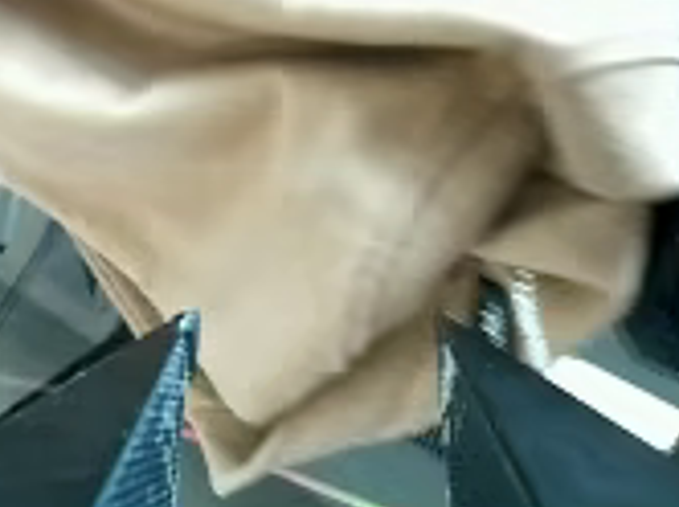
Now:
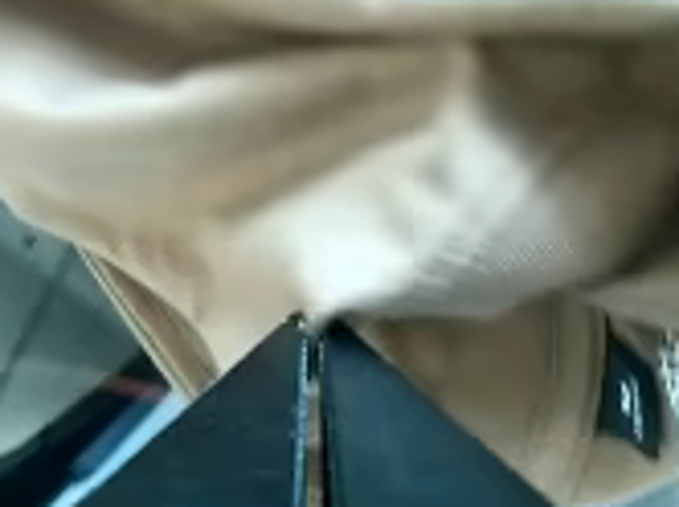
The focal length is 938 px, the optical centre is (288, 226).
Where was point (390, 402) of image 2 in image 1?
on the gripper
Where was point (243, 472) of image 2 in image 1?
on the gripper
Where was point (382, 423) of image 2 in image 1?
on the gripper
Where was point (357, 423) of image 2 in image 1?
on the gripper
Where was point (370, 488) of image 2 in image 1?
on the gripper
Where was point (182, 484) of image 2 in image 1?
on the gripper
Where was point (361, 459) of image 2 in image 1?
on the gripper
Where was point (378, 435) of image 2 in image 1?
on the gripper
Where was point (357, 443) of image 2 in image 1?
on the gripper
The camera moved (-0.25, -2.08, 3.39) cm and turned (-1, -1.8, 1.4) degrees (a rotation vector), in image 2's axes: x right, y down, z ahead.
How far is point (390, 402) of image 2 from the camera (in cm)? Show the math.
Same point in image 1: it moves with the camera, so can't triangulate
Depth by eye ≈ 12.7 cm
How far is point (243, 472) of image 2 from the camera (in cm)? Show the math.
Same point in image 1: it moves with the camera, so can't triangulate
Depth by eye ≈ 10.6 cm
